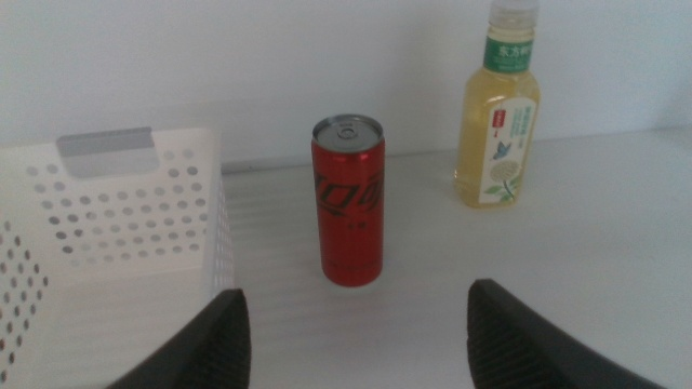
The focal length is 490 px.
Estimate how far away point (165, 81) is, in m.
0.505
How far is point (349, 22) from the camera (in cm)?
49.6
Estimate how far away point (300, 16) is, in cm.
48.6
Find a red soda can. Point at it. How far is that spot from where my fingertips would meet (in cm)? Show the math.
Where the fingertips would meet: pixel (362, 321), depth ~ 11.9 cm
Red soda can: pixel (348, 202), depth ~ 35.9 cm
Ahead = object depth - fingertip depth = 35.9 - 11.9 = 24.0 cm
Right of the fingertips ~ -0.2 cm
Down from the fingertips ~ -2.5 cm
Straight-line distance = sqrt(ahead**2 + right**2 + down**2) = sqrt(24.0**2 + (-0.2)**2 + (-2.5)**2) = 24.1 cm
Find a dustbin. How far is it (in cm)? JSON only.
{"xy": [129, 205], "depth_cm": 41.0}
